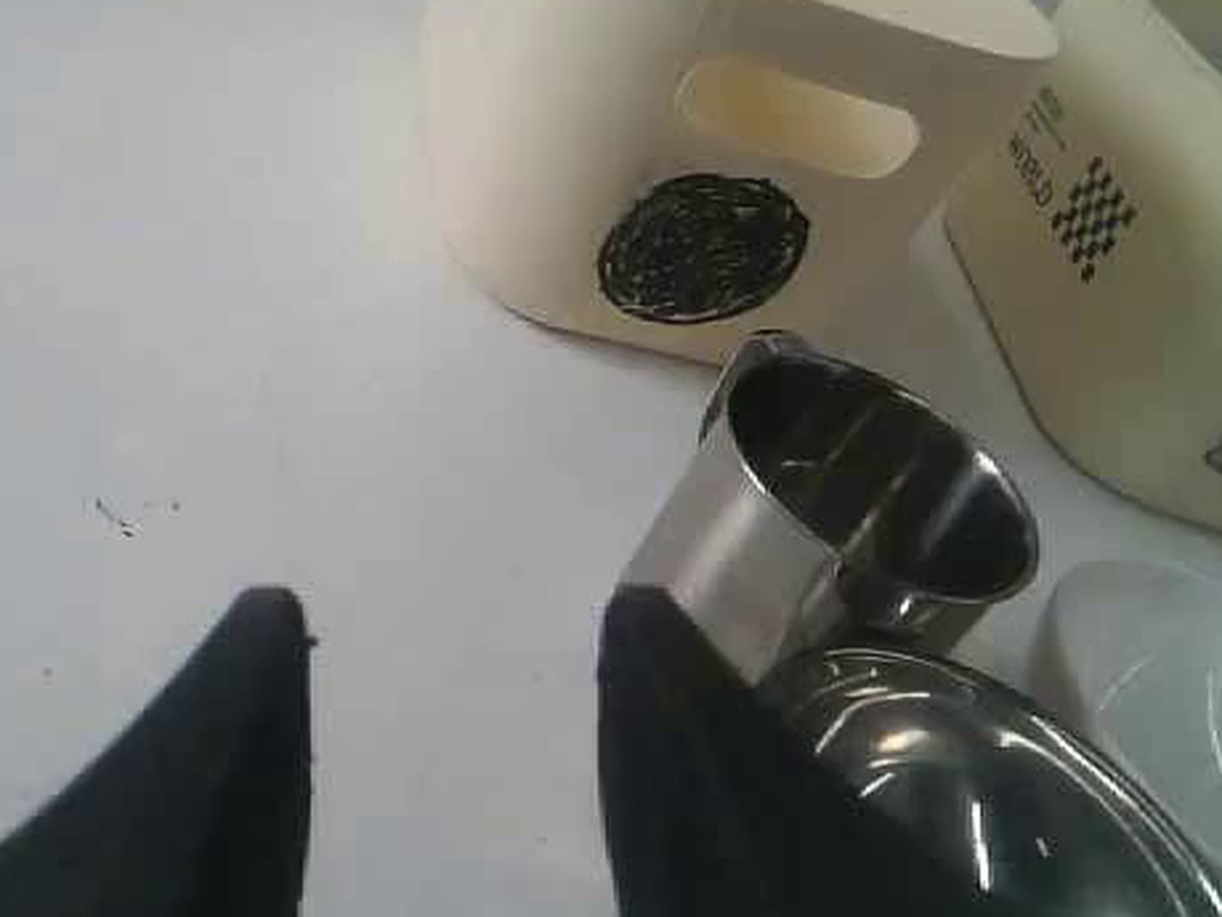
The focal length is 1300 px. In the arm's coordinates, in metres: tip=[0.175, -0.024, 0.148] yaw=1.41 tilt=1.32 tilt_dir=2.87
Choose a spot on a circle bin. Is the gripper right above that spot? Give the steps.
Circle bin: pixel (707, 102)
Going straight down, the gripper lands: below the picture
Error right in the picture ≈ 0.111 m
Error up in the picture ≈ 0.294 m
Picture right, in the arm's axes = (cos(yaw), sin(yaw)) = (cos(1.41), sin(1.41)) = (0.160, 0.987)
Picture up, in the arm's axes = (-sin(yaw), cos(yaw)) = (-0.987, 0.160)
Move = error right × picture right + error up × picture up = 0.111 × (0.160, 0.987) + 0.294 × (-0.987, 0.160) = (-0.272, 0.157) m
Target = tip + move = (0.175, -0.024) + (-0.272, 0.157) = (-0.097, 0.133) m
Distance to move = √((-0.272)² + 0.157²) = 0.314 m
Lined up (within 0.02 m)? 0.314 ≥ 0.02, so no
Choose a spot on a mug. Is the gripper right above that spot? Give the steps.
Mug: pixel (840, 511)
Going straight down, the gripper lands: below the picture
Error right in the picture ≈ 0.162 m
Error up in the picture ≈ 0.182 m
Picture right, in the arm's axes = (cos(yaw), sin(yaw)) = (cos(1.41), sin(1.41)) = (0.160, 0.987)
Picture up, in the arm's axes = (-sin(yaw), cos(yaw)) = (-0.987, 0.160)
Move = error right × picture right + error up × picture up = 0.162 × (0.160, 0.987) + 0.182 × (-0.987, 0.160) = (-0.154, 0.189) m
Target = tip + move = (0.175, -0.024) + (-0.154, 0.189) = (0.021, 0.165) m
Distance to move = √((-0.154)² + 0.189²) = 0.244 m
Lined up (within 0.02 m)? 0.244 ≥ 0.02, so no
